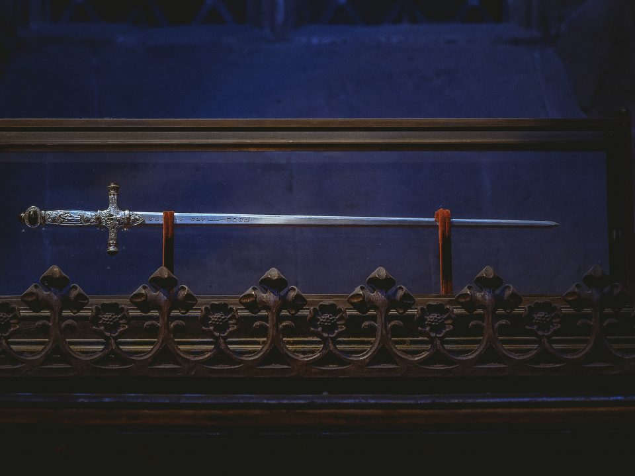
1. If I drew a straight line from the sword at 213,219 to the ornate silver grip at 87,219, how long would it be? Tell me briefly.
0.7 ft
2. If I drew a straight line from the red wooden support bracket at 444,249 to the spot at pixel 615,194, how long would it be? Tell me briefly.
1.0 ft
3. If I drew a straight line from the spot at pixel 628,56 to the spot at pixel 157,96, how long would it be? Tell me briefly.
3.4 ft
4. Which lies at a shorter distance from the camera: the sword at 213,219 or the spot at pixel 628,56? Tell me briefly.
Looks like the sword at 213,219.
